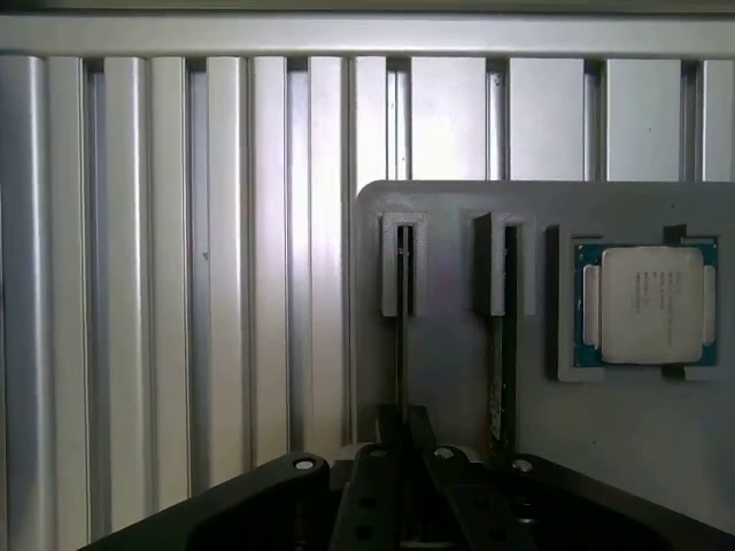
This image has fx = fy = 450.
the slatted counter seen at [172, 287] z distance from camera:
178 mm
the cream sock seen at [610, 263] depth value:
not in this picture
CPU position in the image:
[643, 304]
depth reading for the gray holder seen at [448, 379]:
173 mm
